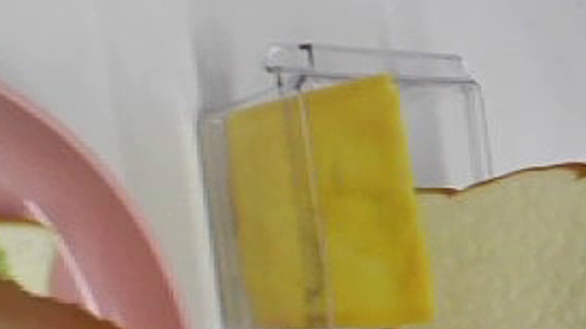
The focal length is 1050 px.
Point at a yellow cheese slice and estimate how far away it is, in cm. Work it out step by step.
Location: (328, 223)
Endpoints: (306, 92), (344, 326)
Size in the image = sqrt((344 - 306)^2 + (326 - 92)^2) = 237 px
True size ≈ 7.9 cm
Depth = focal length * true size / size in the image = 1050 * 7.9 / 237 = 35.0 cm
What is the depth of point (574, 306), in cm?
42.4
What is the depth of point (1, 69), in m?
0.315
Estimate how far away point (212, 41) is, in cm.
39.2
